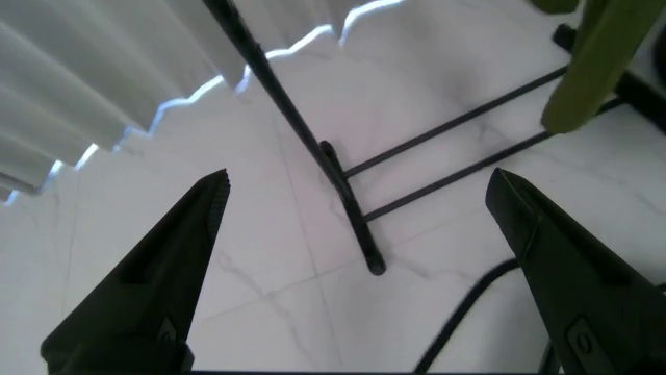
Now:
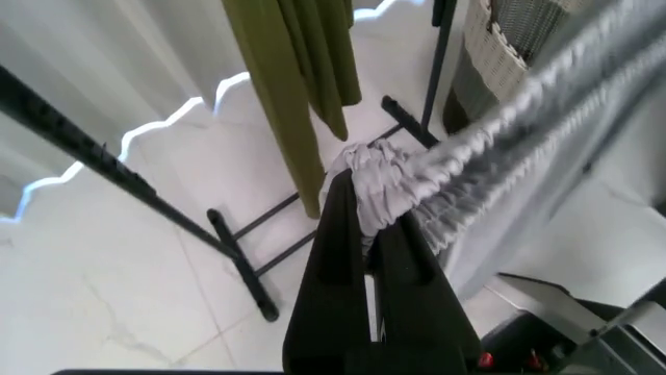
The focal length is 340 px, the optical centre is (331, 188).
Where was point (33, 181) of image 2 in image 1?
[167, 100]
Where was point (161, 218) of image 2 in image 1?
[273, 146]
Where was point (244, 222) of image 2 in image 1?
[359, 159]
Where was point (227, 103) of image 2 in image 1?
[355, 32]
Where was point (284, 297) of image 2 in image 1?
[395, 250]
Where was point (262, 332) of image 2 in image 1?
[364, 284]
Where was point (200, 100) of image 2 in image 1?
[327, 27]
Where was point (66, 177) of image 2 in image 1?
[193, 99]
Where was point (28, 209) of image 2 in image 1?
[159, 126]
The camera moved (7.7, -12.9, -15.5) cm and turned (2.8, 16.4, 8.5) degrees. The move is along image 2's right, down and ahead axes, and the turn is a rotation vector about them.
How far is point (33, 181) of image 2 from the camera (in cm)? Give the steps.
Match in image 1: (167, 100)
Lens distortion: small
Without the rotation = (167, 100) rotated by (-2.8, -16.4, -8.5) degrees = (13, 139)
Disparity in y = 139 - 181 = -42 px
Pixels from centre = 139 - 188 = -49 px
Depth = (focal length * move down - pixels from centre * move ahead) / disparity = (340 * (-12.9) - (-49) * (-15.5)) / (-42) = (-4386 - 759.5) / (-42) = -5145.5 / (-42) = 122.5 cm
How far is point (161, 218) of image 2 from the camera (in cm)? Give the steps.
Match in image 1: (273, 146)
Lens distortion: small
Without the rotation = (273, 146) rotated by (-2.8, -16.4, -8.5) degrees = (160, 177)
Disparity in y = 177 - 218 = -41 px
Pixels from centre = 177 - 188 = -11 px
Depth = (focal length * move down - pixels from centre * move ahead) / disparity = (340 * (-12.9) - (-11) * (-15.5)) / (-41) = (-4386 - 170.5) / (-41) = -4556.5 / (-41) = 111.1 cm
